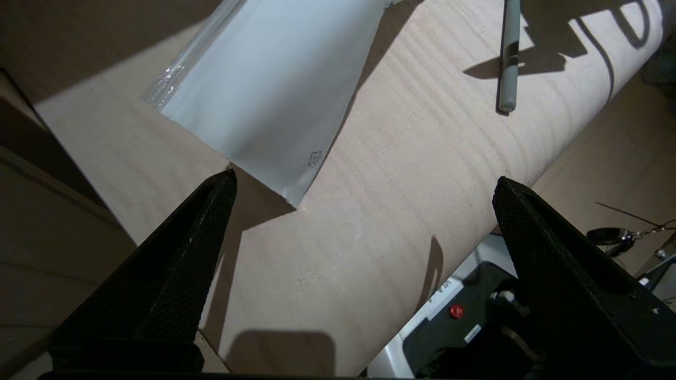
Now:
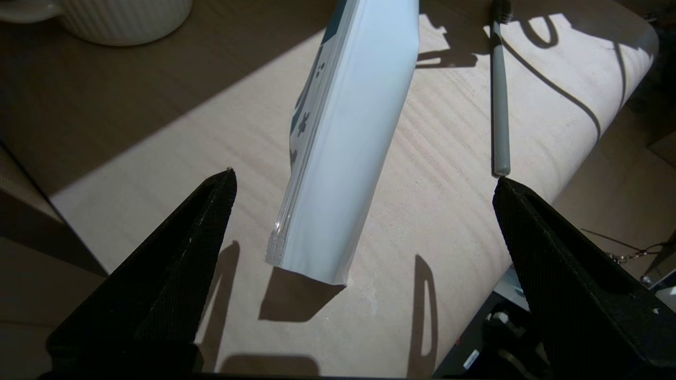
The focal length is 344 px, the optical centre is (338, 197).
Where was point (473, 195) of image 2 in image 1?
[474, 129]
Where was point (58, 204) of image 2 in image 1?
[42, 112]
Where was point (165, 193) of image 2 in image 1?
[151, 109]
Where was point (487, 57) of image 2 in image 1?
out of view
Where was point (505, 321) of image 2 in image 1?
[510, 299]
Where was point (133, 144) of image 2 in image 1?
[121, 59]
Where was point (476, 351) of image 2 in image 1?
[478, 326]
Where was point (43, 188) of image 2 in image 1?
[28, 96]
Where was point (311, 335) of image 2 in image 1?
[291, 254]
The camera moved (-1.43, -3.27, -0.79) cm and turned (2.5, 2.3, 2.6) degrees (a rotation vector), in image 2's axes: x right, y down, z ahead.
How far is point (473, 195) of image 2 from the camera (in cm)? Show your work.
Match in image 1: (474, 129)
Lens distortion: small
With the camera's turn undone = (474, 129) rotated by (-2.5, -2.3, -2.6) degrees = (454, 140)
Disparity in y = 140 - 195 = -55 px
Pixels from centre = 140 - 197 = -57 px
Depth = (focal length * move down - pixels from centre * move ahead) / disparity = (344 * (-3.27) - (-57) * (-0.79)) / (-55) = (-1124.88 - 45.03) / (-55) = -1169.91 / (-55) = 21.3 cm
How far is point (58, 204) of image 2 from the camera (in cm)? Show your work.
Match in image 1: (42, 112)
Lens distortion: small
With the camera's turn undone = (42, 112) rotated by (-2.5, -2.3, -2.6) degrees = (17, 139)
Disparity in y = 139 - 204 = -65 px
Pixels from centre = 139 - 197 = -58 px
Depth = (focal length * move down - pixels from centre * move ahead) / disparity = (344 * (-3.27) - (-58) * (-0.79)) / (-65) = (-1124.88 - 45.82) / (-65) = -1170.7 / (-65) = 18.0 cm
